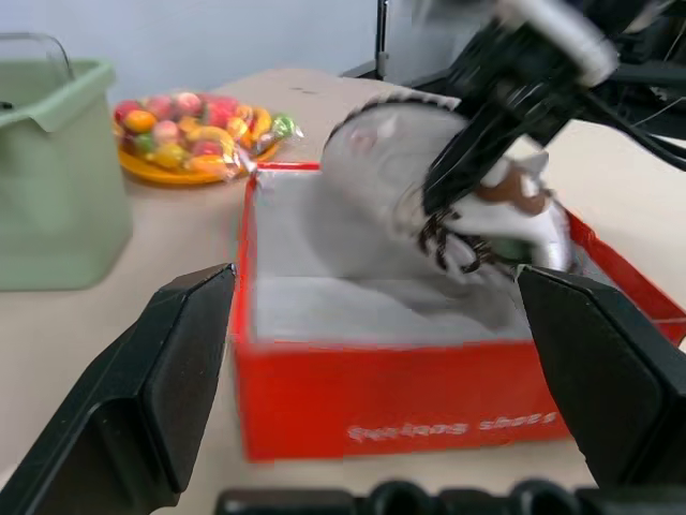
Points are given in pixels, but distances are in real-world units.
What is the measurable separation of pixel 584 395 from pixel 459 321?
0.205 m

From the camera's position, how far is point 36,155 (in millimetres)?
252

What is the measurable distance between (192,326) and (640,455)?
74 mm

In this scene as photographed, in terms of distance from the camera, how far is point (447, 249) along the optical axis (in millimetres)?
245

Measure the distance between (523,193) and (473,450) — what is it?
13.9 centimetres

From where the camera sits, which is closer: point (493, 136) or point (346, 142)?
point (493, 136)

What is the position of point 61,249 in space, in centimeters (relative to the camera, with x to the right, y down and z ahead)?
(-19.8, -0.7, 29.7)

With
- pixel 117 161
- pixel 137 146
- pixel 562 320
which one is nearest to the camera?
pixel 562 320

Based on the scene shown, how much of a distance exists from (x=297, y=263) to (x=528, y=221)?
0.158 m

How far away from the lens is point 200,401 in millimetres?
76

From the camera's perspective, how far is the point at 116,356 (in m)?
0.063

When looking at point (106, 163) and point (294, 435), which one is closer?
point (294, 435)

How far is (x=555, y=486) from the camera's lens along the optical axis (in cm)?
5.2

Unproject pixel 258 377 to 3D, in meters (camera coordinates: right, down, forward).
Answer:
(-0.033, 0.047, 0.167)

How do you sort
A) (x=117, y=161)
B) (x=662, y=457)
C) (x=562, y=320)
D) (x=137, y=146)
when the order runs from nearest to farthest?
(x=662, y=457)
(x=562, y=320)
(x=117, y=161)
(x=137, y=146)

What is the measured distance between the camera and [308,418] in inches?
7.46

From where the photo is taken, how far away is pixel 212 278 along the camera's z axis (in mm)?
87

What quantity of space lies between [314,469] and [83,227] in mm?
228

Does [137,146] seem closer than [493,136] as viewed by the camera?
No

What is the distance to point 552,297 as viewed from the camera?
0.287 feet

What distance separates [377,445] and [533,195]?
0.156 metres

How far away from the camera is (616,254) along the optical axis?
0.240 meters

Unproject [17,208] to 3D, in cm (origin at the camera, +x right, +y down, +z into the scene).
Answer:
(-20.9, -3.3, 26.9)
